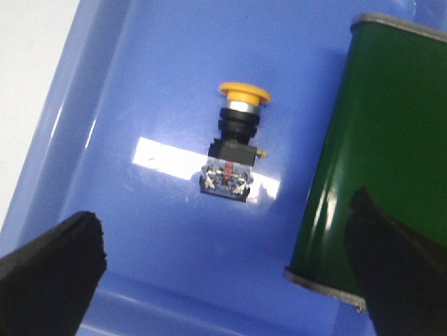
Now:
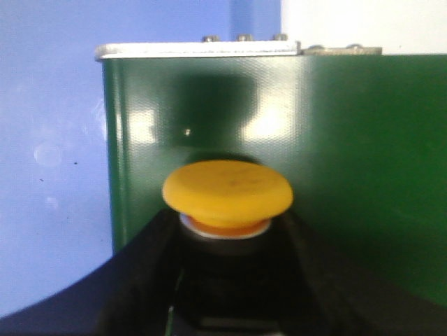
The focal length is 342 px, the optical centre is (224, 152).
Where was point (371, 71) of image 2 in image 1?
out of view
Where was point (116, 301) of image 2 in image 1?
on the gripper
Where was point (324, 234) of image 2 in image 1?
out of view
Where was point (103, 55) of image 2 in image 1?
[365, 20]
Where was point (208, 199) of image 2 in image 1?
out of view
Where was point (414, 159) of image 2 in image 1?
out of view
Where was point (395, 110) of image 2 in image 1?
out of view
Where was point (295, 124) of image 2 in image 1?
out of view
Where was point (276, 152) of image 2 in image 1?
out of view
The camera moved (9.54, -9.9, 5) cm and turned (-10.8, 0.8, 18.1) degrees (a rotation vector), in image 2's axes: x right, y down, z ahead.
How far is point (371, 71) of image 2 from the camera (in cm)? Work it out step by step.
Same point in image 1: out of view, so can't triangulate
Depth ≈ 13.9 cm
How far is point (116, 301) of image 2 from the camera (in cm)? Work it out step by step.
Same point in image 1: it moves with the camera, so can't triangulate
Depth ≈ 6.7 cm
